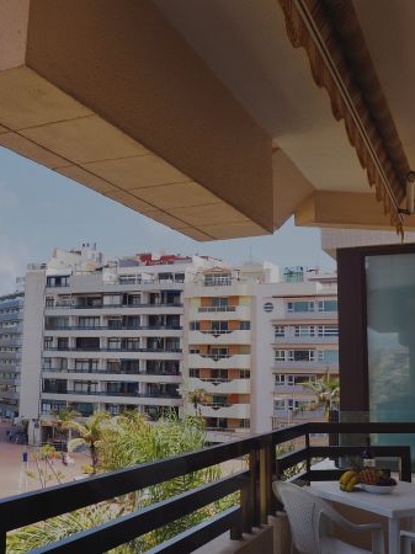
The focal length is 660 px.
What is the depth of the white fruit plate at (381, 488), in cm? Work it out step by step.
Endpoints: (360, 487), (396, 488)
Physical size: about 18.5 cm
Size in the image = sqrt((396 - 360)^2 + (488 - 487)^2) = 36 px
Distance from the camera = focal length * physical size / size in the image = 660 * 18.5 / 36 = 339.2 cm
